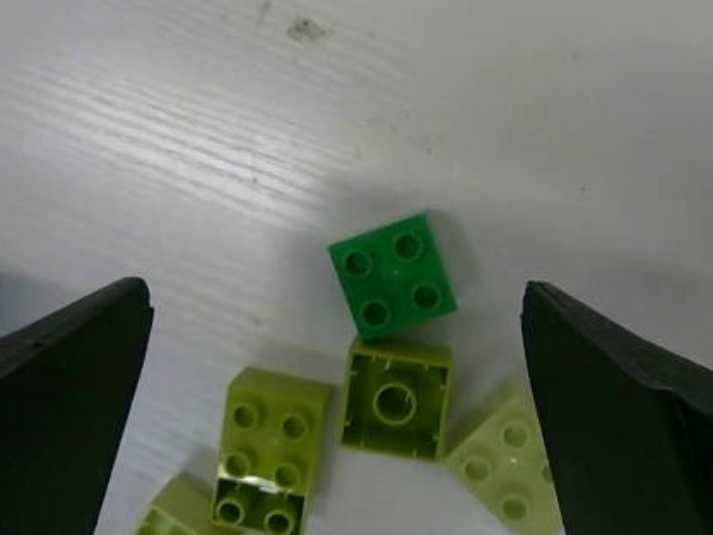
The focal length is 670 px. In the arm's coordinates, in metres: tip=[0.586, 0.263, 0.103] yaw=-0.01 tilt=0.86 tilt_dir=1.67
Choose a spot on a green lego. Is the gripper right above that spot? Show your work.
Green lego: at (395, 282)
Going straight down, the gripper lands at: (364, 268)
Offset right in the picture ~ 0.009 m
Offset up in the picture ~ -0.004 m
Picture right, in the arm's axes = (cos(yaw), sin(yaw)) = (cos(-0.01), sin(-0.01)) = (1.000, -0.010)
Picture up, in the arm's axes = (-sin(yaw), cos(yaw)) = (0.010, 1.000)
Move = offset right * picture right + offset up * picture up = 0.009 * (1.000, -0.010) + (-0.004) * (0.010, 1.000) = (0.009, -0.004) m
Goal = tip + move = (0.586, 0.263) + (0.009, -0.004) = (0.595, 0.259) m
Length of the move = sqrt(0.009**2 + (-0.004)**2) = 0.010 m
Lined up (within 0.02 m)? 0.010 < 0.02, so yes
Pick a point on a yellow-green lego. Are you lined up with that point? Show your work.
Yellow-green lego: at (272, 426)
Going straight down, the gripper lands at: (364, 268)
Offset right in the picture ~ -0.029 m
Offset up in the picture ~ -0.051 m
Picture right, in the arm's axes = (cos(yaw), sin(yaw)) = (cos(-0.01), sin(-0.01)) = (1.000, -0.010)
Picture up, in the arm's axes = (-sin(yaw), cos(yaw)) = (0.010, 1.000)
Move = offset right * picture right + offset up * picture up = -0.029 * (1.000, -0.010) + (-0.051) * (0.010, 1.000) = (-0.030, -0.051) m
Goal = tip + move = (0.586, 0.263) + (-0.030, -0.051) = (0.556, 0.212) m
Length of the move = sqrt((-0.030)**2 + (-0.051)**2) = 0.059 m
Lined up (within 0.02 m)? 0.059 >= 0.02, so no
